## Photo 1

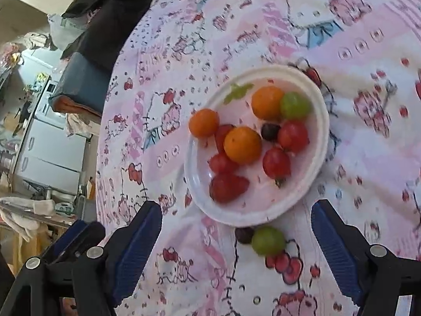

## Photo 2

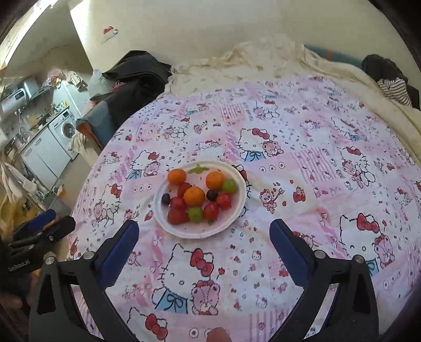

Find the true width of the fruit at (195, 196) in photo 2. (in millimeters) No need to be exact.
Probably around 45 mm.
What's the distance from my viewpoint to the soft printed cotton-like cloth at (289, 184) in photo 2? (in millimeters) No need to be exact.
I'd say 291 mm.
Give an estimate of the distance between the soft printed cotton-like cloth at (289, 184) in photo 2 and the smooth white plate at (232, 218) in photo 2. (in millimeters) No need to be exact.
135 mm
